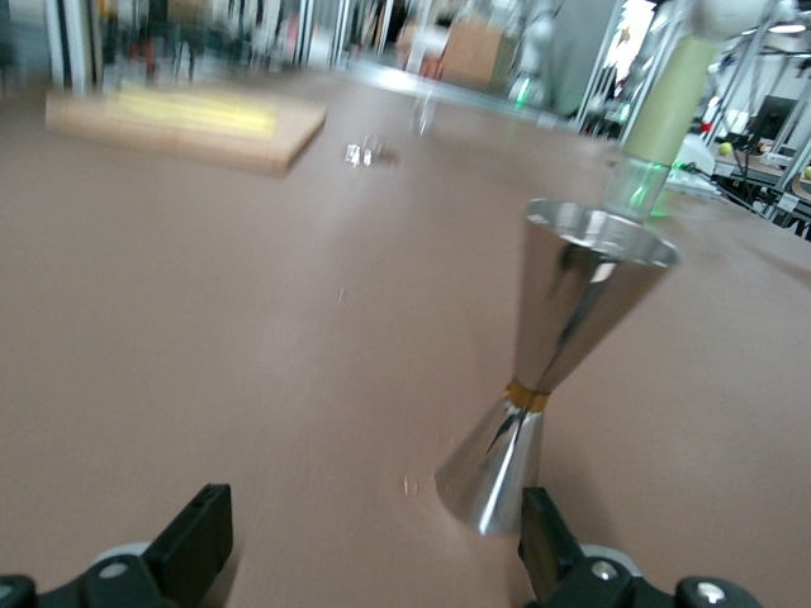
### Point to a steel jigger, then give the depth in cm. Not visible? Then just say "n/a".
<558, 367>, 15.0 centimeters

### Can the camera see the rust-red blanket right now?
no

